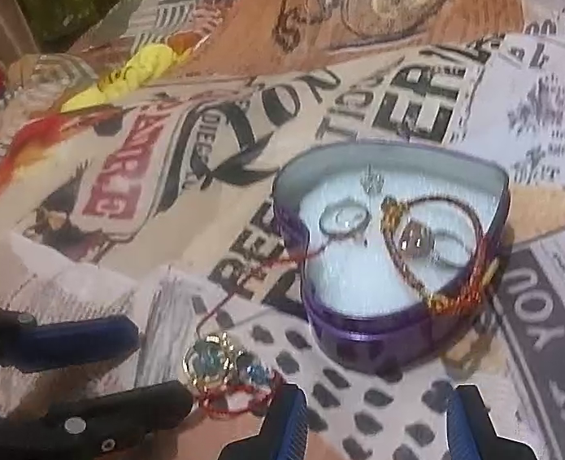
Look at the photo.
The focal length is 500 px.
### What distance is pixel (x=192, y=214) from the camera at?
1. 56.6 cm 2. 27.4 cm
2

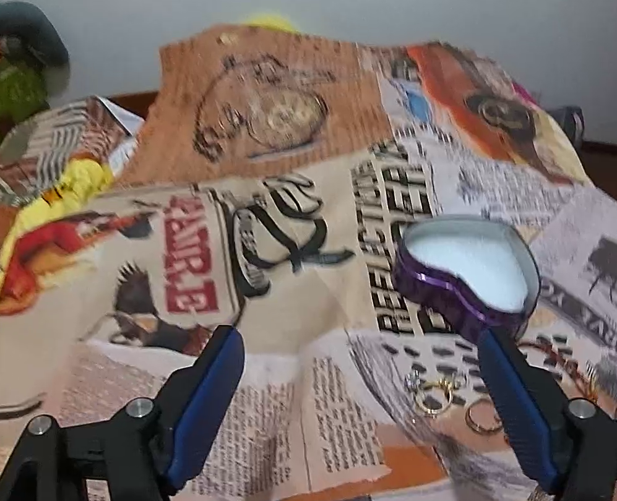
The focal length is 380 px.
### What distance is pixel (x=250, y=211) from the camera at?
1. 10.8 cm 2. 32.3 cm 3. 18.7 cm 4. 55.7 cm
2

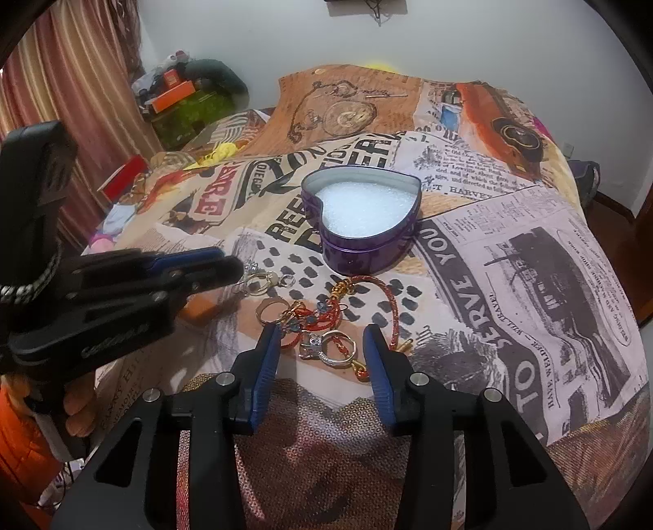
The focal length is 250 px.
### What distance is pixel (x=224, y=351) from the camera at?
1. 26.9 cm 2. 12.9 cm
2

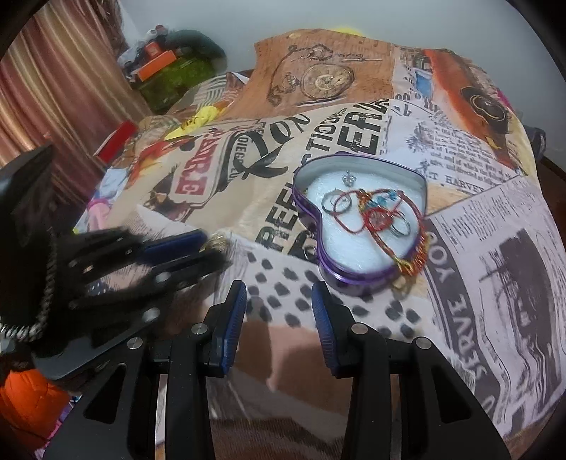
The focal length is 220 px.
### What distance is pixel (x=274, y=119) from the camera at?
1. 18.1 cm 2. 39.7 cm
2

